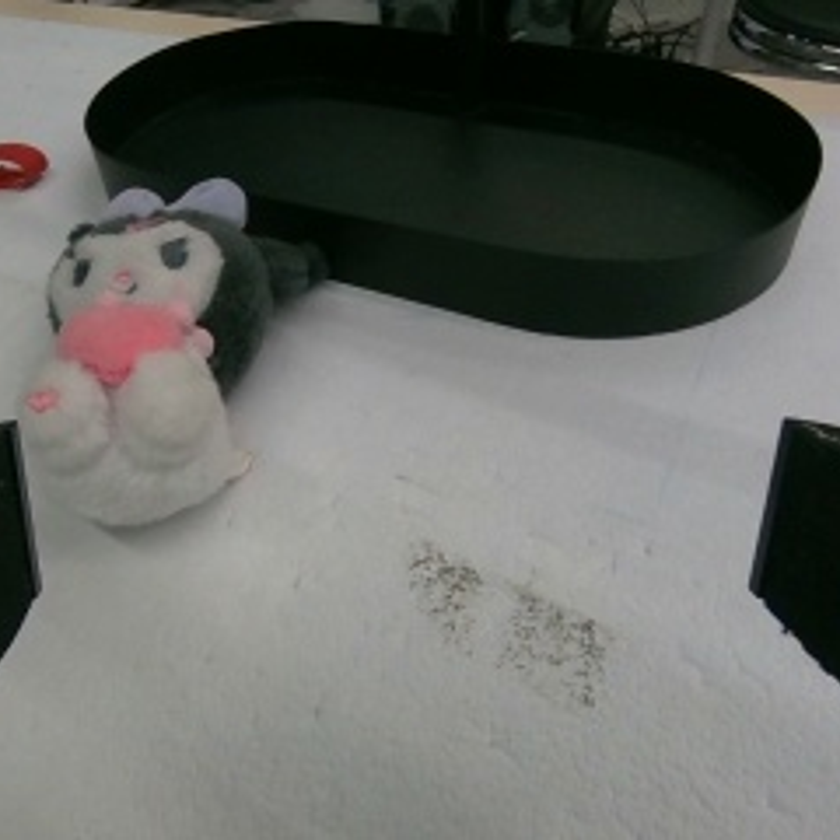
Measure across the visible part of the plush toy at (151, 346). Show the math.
Real size: about 5.6 cm
Endpoints: (50, 307), (236, 380)
Size in the image = sqrt((236 - 50)^2 + (380 - 307)^2) = 200 px
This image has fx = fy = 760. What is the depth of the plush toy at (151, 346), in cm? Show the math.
Depth = focal length * real size / size in the image = 760 * 5.6 / 200 = 21.3 cm
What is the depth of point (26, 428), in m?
0.17
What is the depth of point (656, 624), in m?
0.17
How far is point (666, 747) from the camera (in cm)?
15.3
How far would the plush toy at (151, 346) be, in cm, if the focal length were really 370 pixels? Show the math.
Depth = focal length * real size / size in the image = 370 * 5.6 / 200 = 10.4 cm
